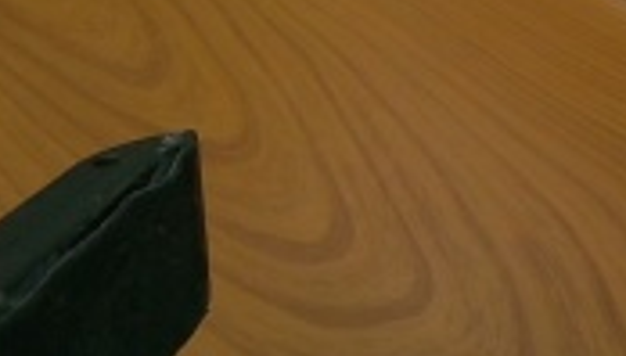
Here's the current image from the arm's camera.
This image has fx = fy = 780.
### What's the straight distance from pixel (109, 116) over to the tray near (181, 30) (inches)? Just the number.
1.7

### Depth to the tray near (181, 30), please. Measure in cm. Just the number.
28.0

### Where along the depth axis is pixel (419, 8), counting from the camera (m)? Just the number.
0.270

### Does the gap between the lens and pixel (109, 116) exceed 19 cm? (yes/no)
yes

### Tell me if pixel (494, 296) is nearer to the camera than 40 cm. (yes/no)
yes

